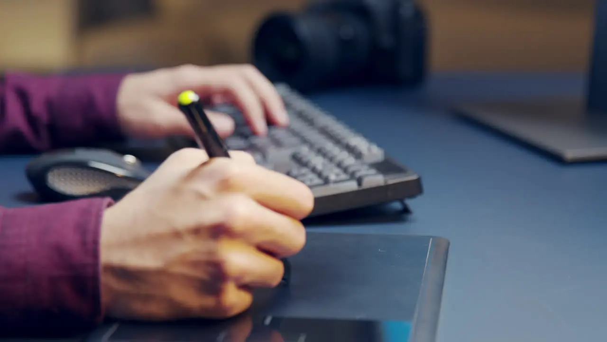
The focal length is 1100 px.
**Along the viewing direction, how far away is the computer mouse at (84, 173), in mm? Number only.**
879

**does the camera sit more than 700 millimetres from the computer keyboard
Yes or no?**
yes

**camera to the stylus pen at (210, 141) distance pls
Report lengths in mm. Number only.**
719

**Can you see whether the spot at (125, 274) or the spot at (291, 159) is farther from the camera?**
spot at (291, 159)

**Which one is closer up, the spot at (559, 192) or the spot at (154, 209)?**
spot at (154, 209)

